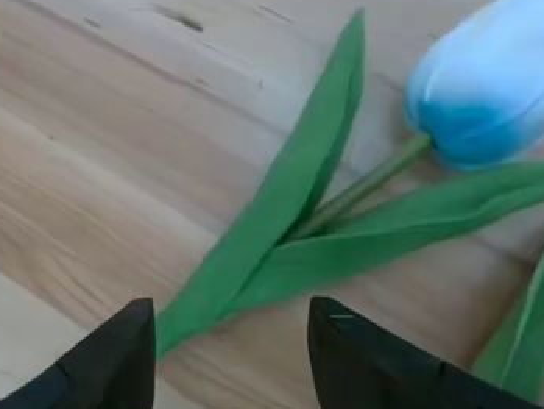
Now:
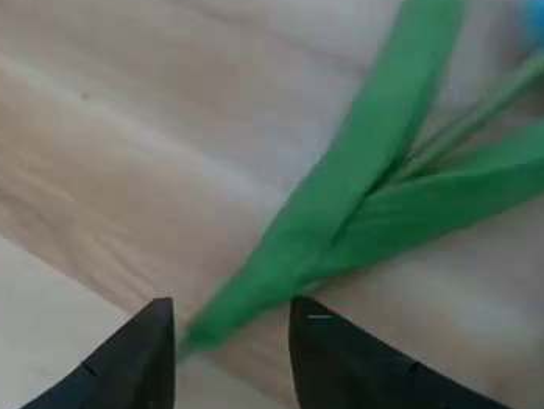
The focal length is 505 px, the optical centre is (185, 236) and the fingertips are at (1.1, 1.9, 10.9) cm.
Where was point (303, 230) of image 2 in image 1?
[228, 268]
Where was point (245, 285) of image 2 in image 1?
[180, 311]
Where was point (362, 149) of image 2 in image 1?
[272, 206]
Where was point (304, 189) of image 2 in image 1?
[232, 233]
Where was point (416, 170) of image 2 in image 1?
[317, 229]
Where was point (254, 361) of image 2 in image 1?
[187, 375]
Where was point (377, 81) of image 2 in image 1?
[291, 150]
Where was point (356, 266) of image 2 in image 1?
[267, 304]
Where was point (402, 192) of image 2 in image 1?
[302, 245]
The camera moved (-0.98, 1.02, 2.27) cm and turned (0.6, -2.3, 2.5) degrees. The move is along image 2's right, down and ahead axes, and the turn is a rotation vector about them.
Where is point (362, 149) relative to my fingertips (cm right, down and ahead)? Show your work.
Match in image 1: (272, 206)
Lens distortion: small
Without the rotation = (272, 206) rotated by (-0.6, 2.3, -2.5) degrees = (292, 207)
Shift in x = 292 - 362 = -70 px
Pixels from centre = 292 - 185 = 107 px
Depth = (focal length × move right - pixels from centre × move ahead) / shift = (505 × (-0.98) - 107 × 2.27) / (-70) = (-494.9 - 242.89) / (-70) = -737.79 / (-70) = 10.5 cm
Right of the camera = (x - centre x) × depth / focal length = (362 - 185) × 10.5 / 505 = 3.7 cm
Down from the camera = (y - centre y) × depth / focal length = (149 - 236) × 10.5 / 505 = -1.8 cm
Offset = (right, down, depth) - fingertips = (3.7, -1.8, 10.5) - (1.1, 1.9, 10.9) = (2.6, -3.7, -0.4) cm
Would closing now pinch that exact spot? no
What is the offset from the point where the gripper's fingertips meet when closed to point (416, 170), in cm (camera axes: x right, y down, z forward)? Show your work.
Match in image 1: (317, 229)
Lens distortion: small
Without the rotation = (317, 229) rotated by (-0.6, 2.3, -2.5) degrees = (339, 228)
Shift in x = 339 - 416 = -77 px
Pixels from centre = 339 - 185 = 154 px
Depth = (focal length × move right - pixels from centre × move ahead) / shift = (505 × (-0.98) - 154 × 2.27) / (-77) = (-494.9 - 349.58) / (-77) = -844.48 / (-77) = 11.0 cm
Right of the camera = (x - centre x) × depth / focal length = (416 - 185) × 11.0 / 505 = 5.0 cm
Down from the camera = (y - centre y) × depth / focal length = (170 - 236) × 11.0 / 505 = -1.4 cm
Offset = (right, down, depth) - fingertips = (5.0, -1.4, 11.0) - (1.1, 1.9, 10.9) = (3.9, -3.3, 0.1) cm
Would closing now pinch that exact spot? no
